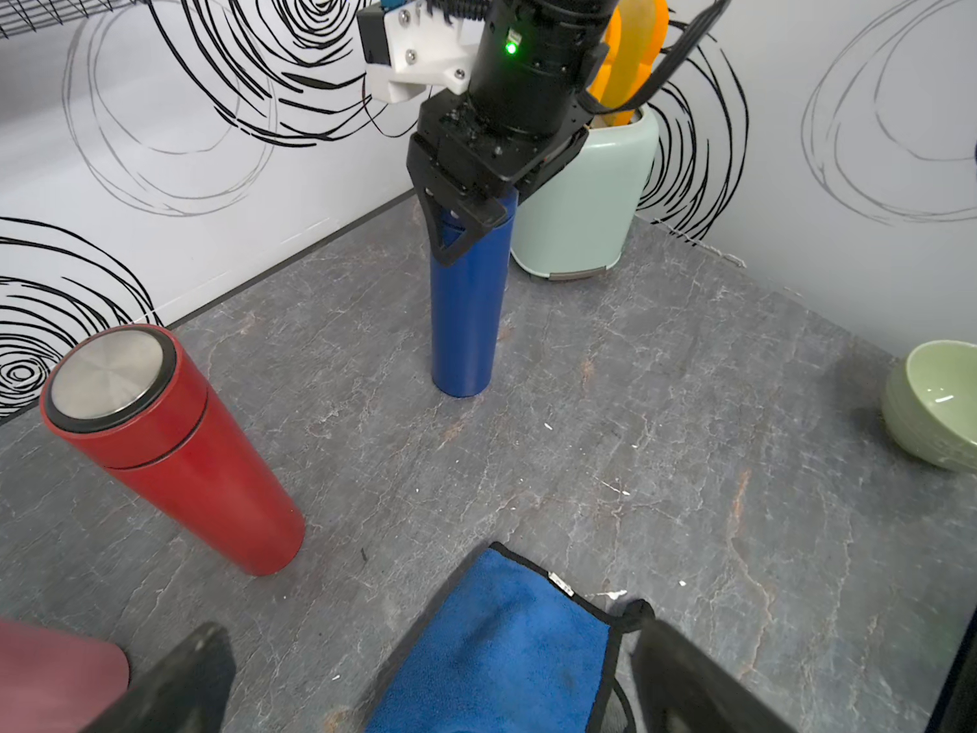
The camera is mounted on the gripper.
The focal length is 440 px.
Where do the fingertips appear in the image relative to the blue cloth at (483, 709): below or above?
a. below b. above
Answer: b. above
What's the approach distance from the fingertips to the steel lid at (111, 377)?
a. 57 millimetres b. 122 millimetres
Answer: b. 122 millimetres
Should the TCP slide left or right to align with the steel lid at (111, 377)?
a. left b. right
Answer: a. left
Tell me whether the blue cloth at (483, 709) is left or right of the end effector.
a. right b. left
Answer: a. right
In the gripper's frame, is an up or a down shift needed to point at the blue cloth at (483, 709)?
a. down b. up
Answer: a. down
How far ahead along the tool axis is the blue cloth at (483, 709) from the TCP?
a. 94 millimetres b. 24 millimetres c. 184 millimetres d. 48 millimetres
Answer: a. 94 millimetres
